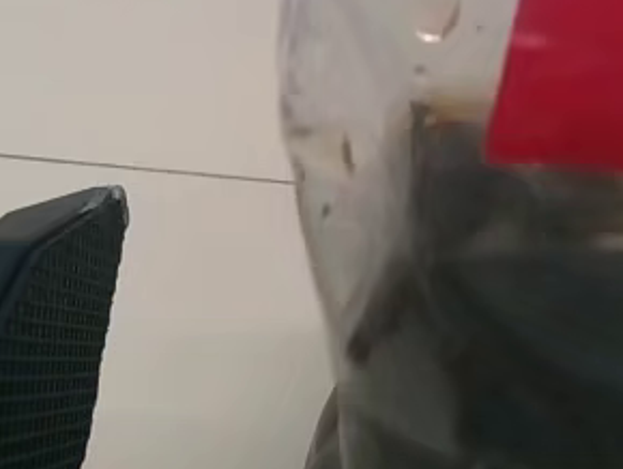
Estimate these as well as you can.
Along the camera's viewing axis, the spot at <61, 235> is 8.3cm out.
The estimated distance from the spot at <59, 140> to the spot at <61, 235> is 16.8cm.
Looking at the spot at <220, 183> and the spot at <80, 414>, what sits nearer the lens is the spot at <80, 414>.
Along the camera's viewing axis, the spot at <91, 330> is 9.1cm out.
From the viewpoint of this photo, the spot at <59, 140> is 24.2cm away.
